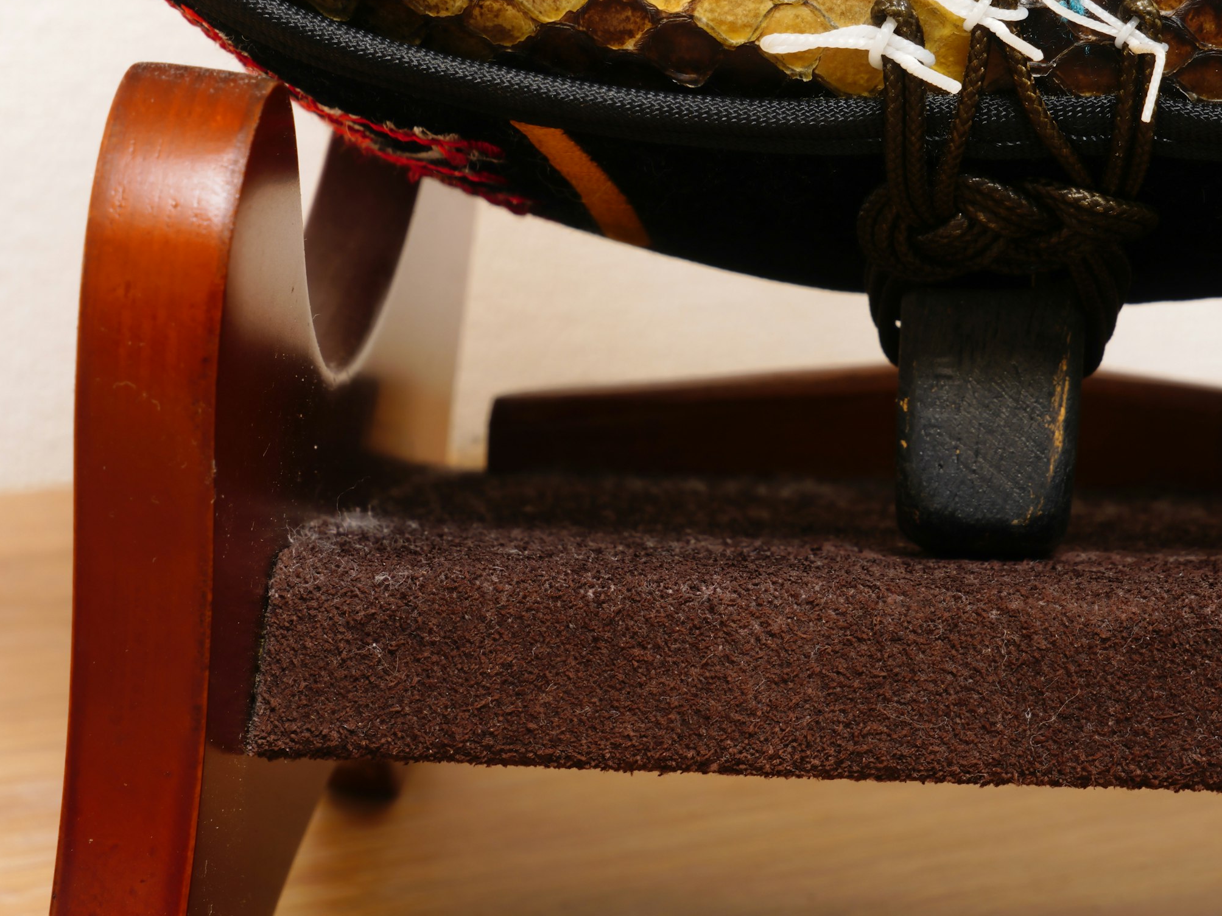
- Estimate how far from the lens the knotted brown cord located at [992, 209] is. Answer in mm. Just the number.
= 191
